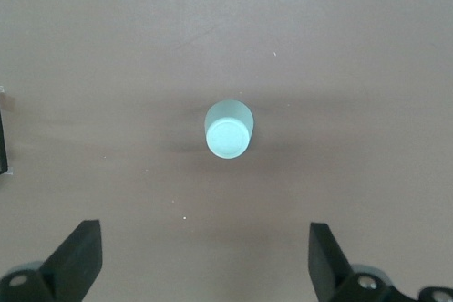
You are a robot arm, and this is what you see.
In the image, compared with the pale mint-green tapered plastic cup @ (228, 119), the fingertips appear lower.
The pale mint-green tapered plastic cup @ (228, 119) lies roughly 29.5 cm from the fingertips.
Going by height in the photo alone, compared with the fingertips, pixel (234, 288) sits lower.
